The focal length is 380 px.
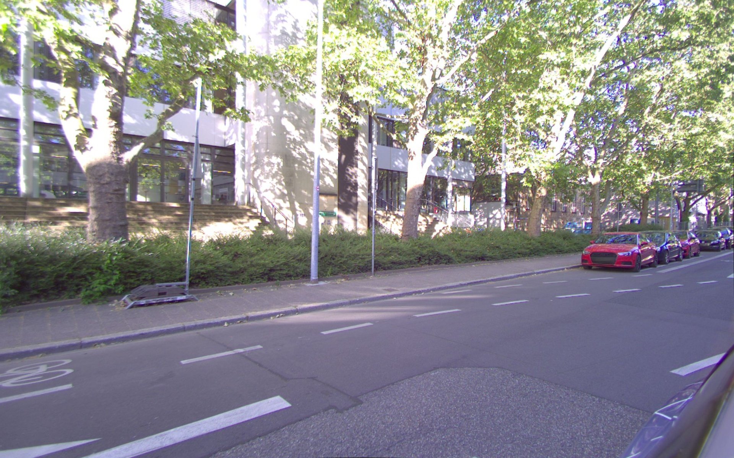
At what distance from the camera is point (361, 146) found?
68.5 ft

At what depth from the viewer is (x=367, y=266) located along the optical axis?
1077 centimetres

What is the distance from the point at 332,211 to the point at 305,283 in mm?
10658

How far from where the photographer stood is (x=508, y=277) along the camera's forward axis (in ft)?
38.2

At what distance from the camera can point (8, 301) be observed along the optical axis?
19.6 ft

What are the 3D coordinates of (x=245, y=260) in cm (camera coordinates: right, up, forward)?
(-275, -82, 896)

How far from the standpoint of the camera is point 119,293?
6.93 metres

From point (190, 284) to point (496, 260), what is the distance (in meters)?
11.3

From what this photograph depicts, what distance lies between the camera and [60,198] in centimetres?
1324

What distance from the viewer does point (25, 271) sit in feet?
20.1

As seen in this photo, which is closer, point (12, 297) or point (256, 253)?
point (12, 297)

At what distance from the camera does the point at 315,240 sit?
30.5 feet

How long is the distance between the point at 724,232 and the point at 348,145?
27241 millimetres

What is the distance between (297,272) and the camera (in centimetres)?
944

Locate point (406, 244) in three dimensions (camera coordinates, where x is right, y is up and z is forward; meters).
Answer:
(1.44, -0.61, 12.30)

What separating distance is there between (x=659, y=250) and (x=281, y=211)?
52.7 feet

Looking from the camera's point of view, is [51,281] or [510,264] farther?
[510,264]

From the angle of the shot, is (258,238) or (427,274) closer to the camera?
(258,238)

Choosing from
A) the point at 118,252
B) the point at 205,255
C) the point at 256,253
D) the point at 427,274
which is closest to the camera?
the point at 118,252

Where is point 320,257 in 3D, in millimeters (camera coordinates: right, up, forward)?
(-1126, -849, 10337)

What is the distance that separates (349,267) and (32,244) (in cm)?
664

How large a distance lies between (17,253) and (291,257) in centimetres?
524

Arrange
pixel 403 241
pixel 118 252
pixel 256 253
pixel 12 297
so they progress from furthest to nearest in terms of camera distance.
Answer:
pixel 403 241, pixel 256 253, pixel 118 252, pixel 12 297
